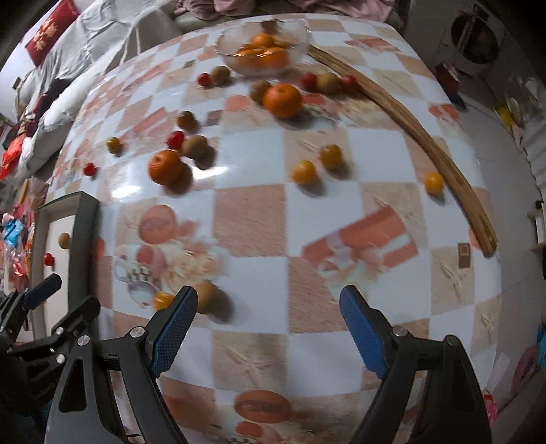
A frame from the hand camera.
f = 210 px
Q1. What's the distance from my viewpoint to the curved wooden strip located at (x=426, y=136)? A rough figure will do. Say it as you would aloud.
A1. sixteen centimetres

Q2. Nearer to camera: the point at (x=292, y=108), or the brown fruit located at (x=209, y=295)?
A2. the brown fruit located at (x=209, y=295)

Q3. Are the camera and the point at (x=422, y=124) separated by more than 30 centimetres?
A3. no

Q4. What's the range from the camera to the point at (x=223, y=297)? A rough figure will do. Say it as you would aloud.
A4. seventeen centimetres

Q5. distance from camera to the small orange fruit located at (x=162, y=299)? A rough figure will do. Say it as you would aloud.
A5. sixteen centimetres

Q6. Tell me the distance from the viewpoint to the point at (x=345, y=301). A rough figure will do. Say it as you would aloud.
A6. eleven centimetres

